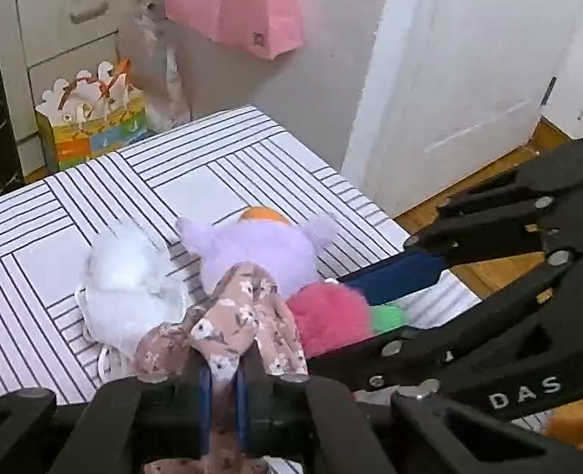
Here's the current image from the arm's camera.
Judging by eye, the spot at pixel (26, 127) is 1.198 metres from the camera.
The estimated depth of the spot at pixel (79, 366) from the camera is 0.329 metres.
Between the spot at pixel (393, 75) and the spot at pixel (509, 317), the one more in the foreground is the spot at pixel (509, 317).
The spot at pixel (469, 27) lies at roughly 1.026 metres from the camera.
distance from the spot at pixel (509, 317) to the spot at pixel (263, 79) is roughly 1.019 metres
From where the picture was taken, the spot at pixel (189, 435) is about 0.094 metres away.
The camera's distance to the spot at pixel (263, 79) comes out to 1.110 metres.
